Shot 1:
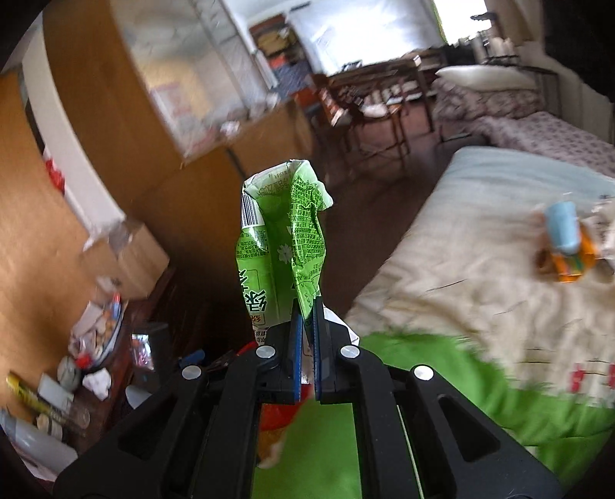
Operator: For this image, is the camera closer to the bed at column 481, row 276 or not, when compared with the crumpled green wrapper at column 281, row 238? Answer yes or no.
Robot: No.
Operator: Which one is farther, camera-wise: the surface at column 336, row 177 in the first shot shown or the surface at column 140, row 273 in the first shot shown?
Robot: The more distant is the surface at column 336, row 177 in the first shot shown.
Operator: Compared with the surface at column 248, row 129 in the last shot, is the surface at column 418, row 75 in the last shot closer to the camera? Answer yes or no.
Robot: No.
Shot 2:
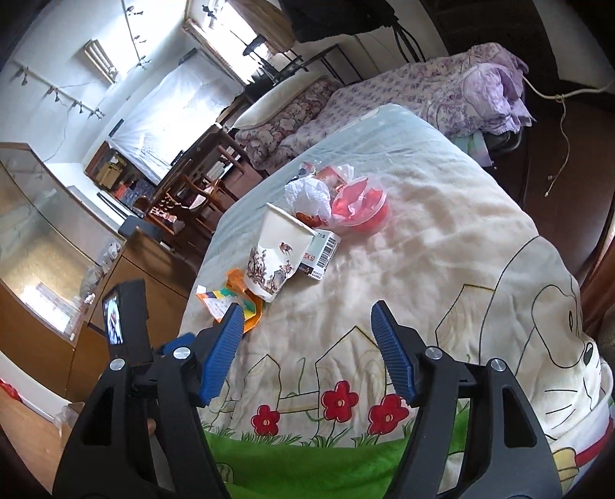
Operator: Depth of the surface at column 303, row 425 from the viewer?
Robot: It's roughly 0.138 m from the lens.
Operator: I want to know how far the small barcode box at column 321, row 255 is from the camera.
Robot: Estimated at 0.215 m.
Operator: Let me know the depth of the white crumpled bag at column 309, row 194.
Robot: Its depth is about 0.219 m.
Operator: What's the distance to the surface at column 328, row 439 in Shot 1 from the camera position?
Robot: Looks like 0.120 m.
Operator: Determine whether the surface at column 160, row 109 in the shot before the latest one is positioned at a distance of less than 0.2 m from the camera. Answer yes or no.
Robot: No.
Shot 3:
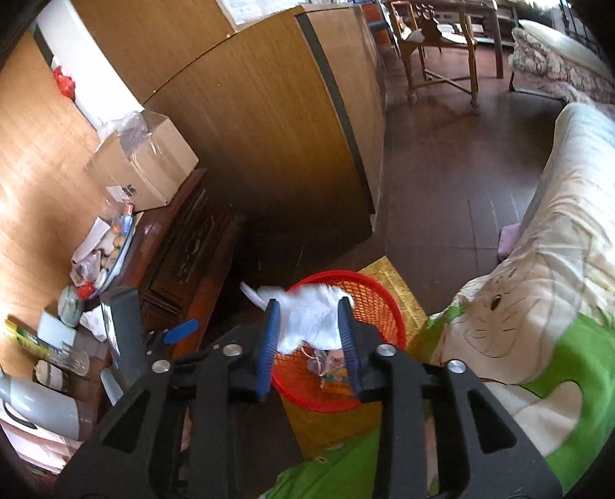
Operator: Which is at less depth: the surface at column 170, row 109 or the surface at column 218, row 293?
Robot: The surface at column 170, row 109, by the look of it.
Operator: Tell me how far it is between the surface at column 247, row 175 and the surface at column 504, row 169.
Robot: Around 1.014 m, point to point.
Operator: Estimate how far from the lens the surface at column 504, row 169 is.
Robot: 0.700 m.
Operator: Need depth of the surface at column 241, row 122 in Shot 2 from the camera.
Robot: Depth: 1.441 m.
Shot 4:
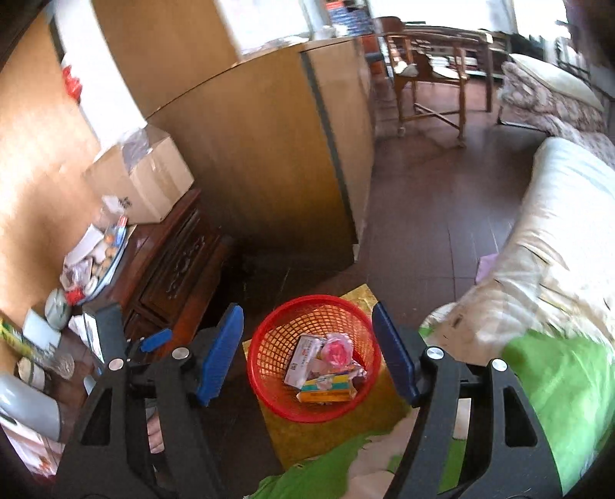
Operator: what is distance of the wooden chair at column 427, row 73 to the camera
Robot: Approximately 0.902 m.
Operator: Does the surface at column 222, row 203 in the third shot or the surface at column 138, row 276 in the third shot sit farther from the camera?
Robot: The surface at column 222, row 203 in the third shot is the more distant one.
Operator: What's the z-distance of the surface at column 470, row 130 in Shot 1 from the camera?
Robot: It's roughly 1.040 m from the lens.
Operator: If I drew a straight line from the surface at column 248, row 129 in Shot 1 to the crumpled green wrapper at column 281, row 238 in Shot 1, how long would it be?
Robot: Best guess: 0.659 m.
